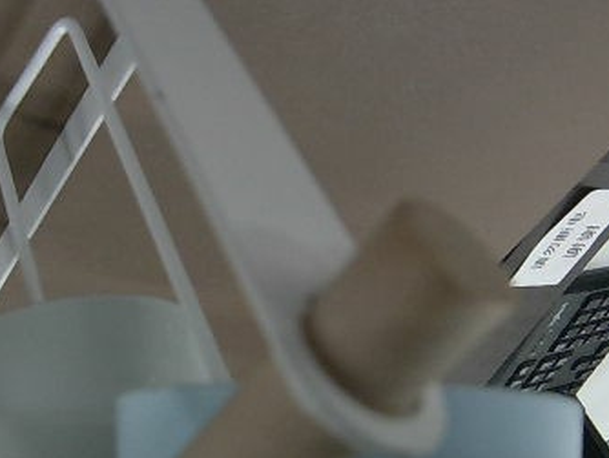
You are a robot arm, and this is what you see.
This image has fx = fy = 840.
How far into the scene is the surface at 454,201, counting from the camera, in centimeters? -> About 37.4 cm
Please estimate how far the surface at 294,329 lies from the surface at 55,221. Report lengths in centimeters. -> About 22.1 cm
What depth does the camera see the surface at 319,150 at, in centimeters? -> About 31.3 cm
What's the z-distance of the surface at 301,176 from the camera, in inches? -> About 3.8 in
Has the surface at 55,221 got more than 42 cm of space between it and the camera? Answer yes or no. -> No
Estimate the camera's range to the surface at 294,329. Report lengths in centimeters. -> About 7.4 cm
